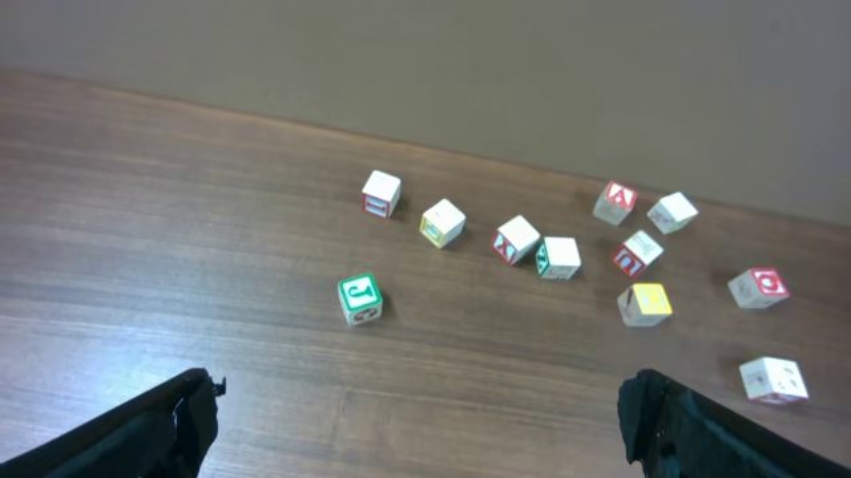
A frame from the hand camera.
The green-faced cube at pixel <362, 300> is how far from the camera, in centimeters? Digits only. 35.4
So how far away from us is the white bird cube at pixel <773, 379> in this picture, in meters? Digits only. 0.357
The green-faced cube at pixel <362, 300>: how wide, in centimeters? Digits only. 3.2
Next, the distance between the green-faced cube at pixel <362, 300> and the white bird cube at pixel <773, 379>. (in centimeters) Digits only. 34.9
